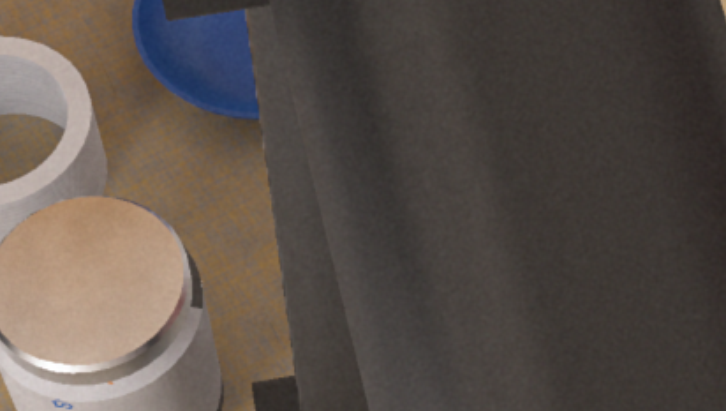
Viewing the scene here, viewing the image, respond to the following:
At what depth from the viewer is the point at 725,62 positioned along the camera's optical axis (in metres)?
0.302

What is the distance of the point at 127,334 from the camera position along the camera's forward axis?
0.738m

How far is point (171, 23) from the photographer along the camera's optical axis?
0.950 meters

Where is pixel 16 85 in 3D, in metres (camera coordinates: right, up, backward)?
(-0.168, 0.058, -0.916)

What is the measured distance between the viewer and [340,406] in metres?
0.565

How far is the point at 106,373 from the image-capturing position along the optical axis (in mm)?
735

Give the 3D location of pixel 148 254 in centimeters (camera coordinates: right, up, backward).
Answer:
(-8.6, -2.0, -75.8)

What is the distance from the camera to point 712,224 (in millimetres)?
281

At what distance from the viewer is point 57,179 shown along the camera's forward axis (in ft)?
2.814

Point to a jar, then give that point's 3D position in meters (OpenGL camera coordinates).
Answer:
(104,341), at (-0.101, -0.053, -0.737)

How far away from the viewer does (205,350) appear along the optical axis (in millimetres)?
782
